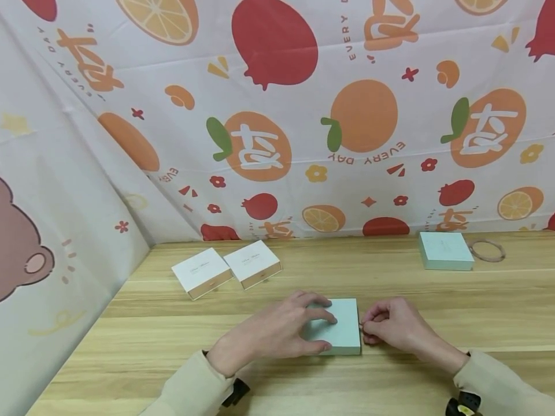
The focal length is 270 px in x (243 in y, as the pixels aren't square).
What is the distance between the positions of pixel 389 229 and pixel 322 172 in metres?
0.244

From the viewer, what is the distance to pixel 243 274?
0.560m

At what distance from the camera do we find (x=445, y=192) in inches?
20.68

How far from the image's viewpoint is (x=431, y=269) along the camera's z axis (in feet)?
1.762

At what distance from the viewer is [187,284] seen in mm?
559

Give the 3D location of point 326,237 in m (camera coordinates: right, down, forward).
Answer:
(0.122, 0.083, 0.668)

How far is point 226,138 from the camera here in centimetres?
50.0

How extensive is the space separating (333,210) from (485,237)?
36.4 cm

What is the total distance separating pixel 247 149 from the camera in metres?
0.516

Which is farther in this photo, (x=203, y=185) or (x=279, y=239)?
(x=279, y=239)

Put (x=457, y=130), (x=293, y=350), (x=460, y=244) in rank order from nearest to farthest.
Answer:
(x=293, y=350), (x=457, y=130), (x=460, y=244)

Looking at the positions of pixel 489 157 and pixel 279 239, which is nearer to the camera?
pixel 489 157

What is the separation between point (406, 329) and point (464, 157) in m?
0.355

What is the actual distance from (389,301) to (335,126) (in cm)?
33.0

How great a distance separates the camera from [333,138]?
46.3 centimetres

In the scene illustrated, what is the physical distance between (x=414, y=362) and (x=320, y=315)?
0.546ft

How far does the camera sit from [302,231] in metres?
0.669

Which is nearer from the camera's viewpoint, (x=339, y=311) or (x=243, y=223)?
(x=339, y=311)

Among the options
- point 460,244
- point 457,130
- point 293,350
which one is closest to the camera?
point 293,350

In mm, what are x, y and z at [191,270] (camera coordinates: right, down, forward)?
(-172, 141, 589)

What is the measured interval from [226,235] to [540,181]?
71.4cm

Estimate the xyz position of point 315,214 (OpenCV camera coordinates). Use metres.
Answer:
(0.086, 0.017, 0.607)

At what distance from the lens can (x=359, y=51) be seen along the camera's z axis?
1.187ft
